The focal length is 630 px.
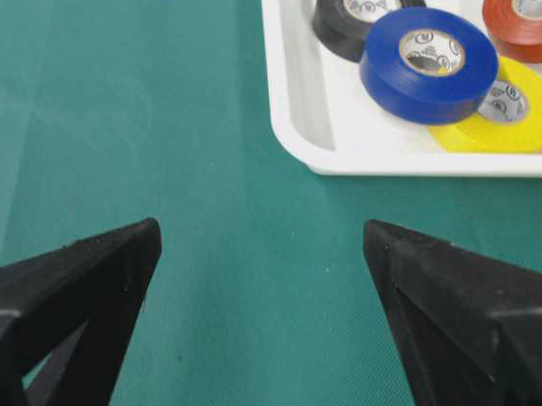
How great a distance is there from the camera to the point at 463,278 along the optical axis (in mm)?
103

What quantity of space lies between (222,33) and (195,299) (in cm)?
18.7

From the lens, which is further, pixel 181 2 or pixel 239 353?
pixel 181 2

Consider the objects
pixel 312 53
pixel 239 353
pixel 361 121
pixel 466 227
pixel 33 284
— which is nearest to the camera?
pixel 33 284

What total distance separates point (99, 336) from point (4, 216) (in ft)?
0.690

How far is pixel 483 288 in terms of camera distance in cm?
9.8

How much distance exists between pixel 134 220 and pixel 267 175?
0.076 m

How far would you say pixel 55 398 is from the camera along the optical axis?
116mm

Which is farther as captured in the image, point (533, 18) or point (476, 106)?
point (533, 18)

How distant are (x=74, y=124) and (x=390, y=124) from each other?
7.13 inches

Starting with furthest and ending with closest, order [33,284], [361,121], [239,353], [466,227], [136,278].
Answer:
[361,121] > [466,227] > [239,353] > [136,278] > [33,284]

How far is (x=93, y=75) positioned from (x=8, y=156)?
7.2 cm

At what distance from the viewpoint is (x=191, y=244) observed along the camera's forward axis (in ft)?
1.028

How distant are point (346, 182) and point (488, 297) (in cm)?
25.3

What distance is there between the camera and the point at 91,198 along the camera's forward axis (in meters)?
0.322

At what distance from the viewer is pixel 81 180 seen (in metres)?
0.328

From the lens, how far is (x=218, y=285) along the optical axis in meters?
0.302

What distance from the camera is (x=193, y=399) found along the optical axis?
0.885 feet

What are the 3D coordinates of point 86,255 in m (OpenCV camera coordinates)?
(-0.035, 0.010, 0.117)

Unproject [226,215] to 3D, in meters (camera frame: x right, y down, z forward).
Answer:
(-0.023, 0.006, 0.325)

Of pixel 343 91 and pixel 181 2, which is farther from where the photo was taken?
pixel 181 2

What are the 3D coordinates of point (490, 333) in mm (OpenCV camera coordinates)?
(30, 18, 87)

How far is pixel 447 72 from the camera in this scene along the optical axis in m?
0.364
